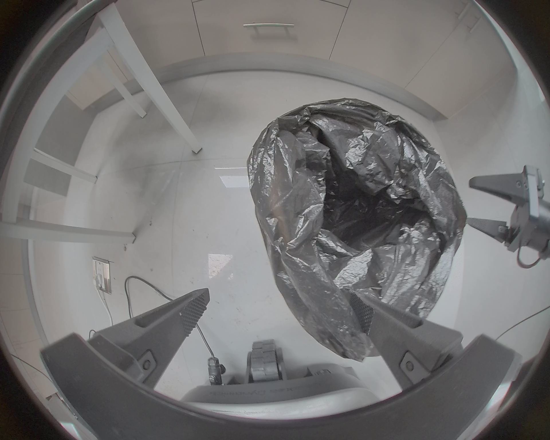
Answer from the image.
Question: In this picture, how far from the camera is the surface at (141, 249) in cm? Number only.
Answer: 33.2

Question: please estimate depth for the surface at (248, 147)
In cm, please. Number only.
Answer: 39.4

Question: What's the camera depth reading for the surface at (249, 287) in cm? Number only.
Answer: 34.0

Question: Let me know the depth of the surface at (225, 176). In cm, please. Number only.
Answer: 37.8

Question: At what distance from the camera does the surface at (349, 94) appear in cm? Number only.
Answer: 46.0

